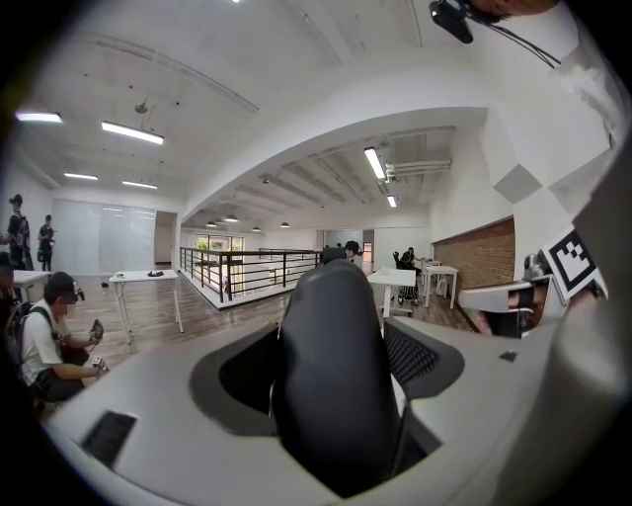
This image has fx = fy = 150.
Q1. please estimate depth for the spot at pixel (404, 264)
A1. approx. 12 feet

Q2. please estimate depth for the spot at pixel (366, 171)
A2. approx. 11 feet

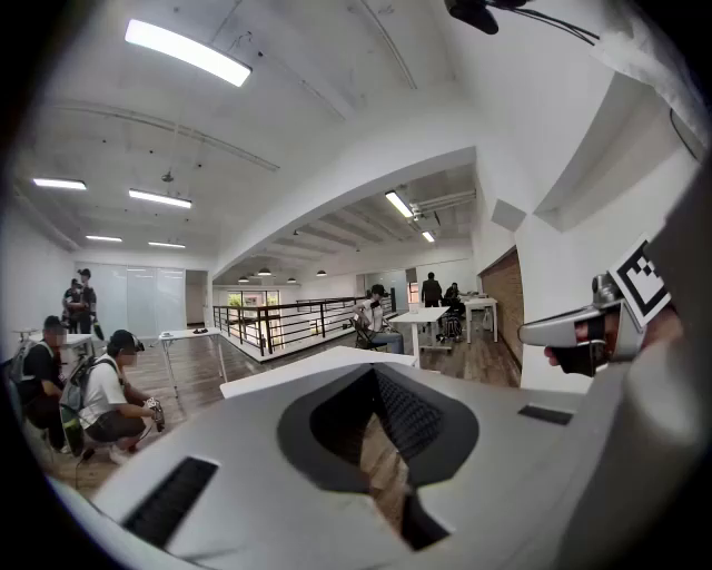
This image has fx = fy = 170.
Q3. please estimate depth for the spot at pixel (218, 188)
A3. approx. 7 feet

Q4. please estimate depth for the spot at pixel (240, 163)
A4. approx. 6 feet

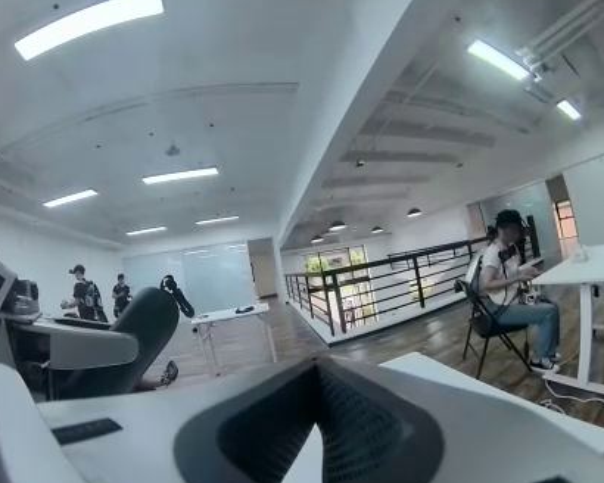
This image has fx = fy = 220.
Q5. please estimate depth for the spot at pixel (435, 314)
A5. approx. 9 feet

Q6. please estimate depth for the spot at pixel (192, 171)
A6. approx. 9 feet

